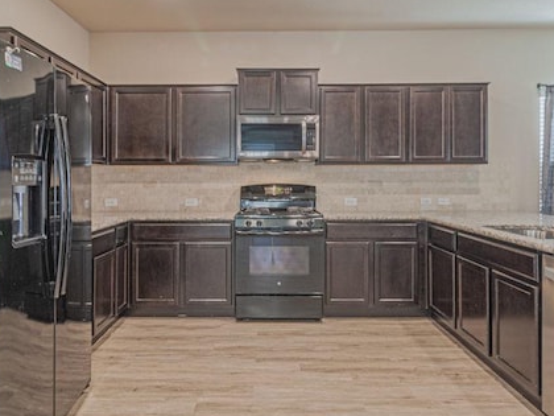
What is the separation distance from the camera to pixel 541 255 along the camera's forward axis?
247 centimetres

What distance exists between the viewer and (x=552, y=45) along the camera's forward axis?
494 cm

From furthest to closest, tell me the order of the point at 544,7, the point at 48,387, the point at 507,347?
the point at 544,7 > the point at 507,347 > the point at 48,387

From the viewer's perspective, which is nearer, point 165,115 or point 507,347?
point 507,347

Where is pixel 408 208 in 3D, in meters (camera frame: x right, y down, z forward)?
(1.43, 0.00, 5.14)

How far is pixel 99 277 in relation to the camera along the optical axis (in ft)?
12.7

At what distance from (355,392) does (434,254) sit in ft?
5.97

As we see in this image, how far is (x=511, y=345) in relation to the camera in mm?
2837

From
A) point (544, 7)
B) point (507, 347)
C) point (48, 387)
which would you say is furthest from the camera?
point (544, 7)

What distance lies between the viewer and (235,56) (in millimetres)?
5174

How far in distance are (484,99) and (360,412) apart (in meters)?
3.35

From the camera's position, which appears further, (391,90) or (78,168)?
(391,90)

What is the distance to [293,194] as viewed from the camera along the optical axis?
5115mm

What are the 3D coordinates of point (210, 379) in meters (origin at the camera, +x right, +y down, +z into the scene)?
(-0.43, 1.12, 3.17)

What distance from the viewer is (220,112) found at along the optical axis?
4907mm

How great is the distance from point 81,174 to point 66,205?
1.25 ft

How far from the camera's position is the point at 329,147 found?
4822 mm

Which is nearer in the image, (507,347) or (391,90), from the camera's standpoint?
(507,347)

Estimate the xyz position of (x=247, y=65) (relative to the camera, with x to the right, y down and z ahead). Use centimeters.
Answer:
(-31, -153, 516)

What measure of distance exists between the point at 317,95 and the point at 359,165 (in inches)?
35.8

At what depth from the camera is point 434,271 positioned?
429cm

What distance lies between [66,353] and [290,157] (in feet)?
9.27

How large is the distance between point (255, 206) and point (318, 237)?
0.90m
